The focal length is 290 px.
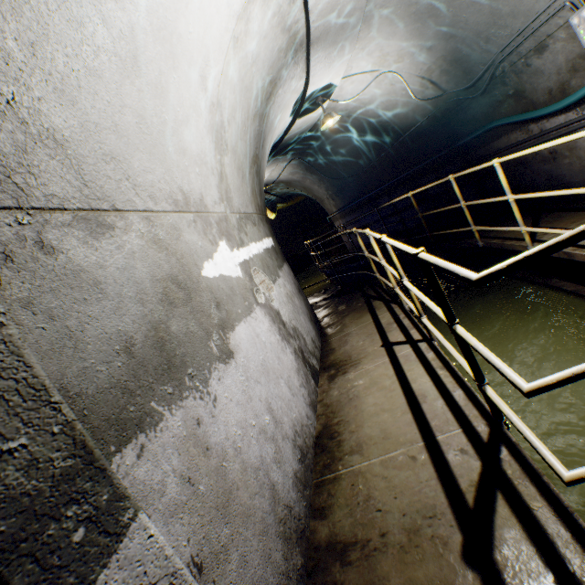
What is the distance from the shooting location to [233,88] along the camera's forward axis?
3066mm

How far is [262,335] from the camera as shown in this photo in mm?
2691

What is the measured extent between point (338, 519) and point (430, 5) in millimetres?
6054

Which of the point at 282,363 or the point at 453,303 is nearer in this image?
the point at 282,363

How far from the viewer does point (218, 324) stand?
204 centimetres

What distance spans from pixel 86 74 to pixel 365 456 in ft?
9.33

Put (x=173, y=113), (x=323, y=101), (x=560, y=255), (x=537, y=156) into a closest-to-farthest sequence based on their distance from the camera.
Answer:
(x=173, y=113) < (x=560, y=255) < (x=537, y=156) < (x=323, y=101)

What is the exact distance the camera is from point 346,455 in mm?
2312

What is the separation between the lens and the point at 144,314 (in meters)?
1.43

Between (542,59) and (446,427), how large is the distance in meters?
5.02

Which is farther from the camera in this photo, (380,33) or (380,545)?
(380,33)

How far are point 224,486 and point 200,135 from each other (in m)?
2.64

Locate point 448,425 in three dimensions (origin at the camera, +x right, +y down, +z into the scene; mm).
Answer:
(1106, 944, 2076)

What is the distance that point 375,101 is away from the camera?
21.2 ft

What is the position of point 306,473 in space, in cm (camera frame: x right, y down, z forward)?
(11, 138, 223)

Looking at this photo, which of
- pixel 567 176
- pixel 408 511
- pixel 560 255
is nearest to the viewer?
pixel 408 511

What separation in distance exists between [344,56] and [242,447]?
5.68m

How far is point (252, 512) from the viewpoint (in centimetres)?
152

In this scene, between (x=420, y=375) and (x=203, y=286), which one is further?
(x=420, y=375)

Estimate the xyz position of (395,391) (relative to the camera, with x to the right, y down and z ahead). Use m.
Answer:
(0.95, 0.92, 2.70)

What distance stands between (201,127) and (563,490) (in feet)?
13.6

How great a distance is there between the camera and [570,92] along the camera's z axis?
3.85 meters

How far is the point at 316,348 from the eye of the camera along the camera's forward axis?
4285 mm
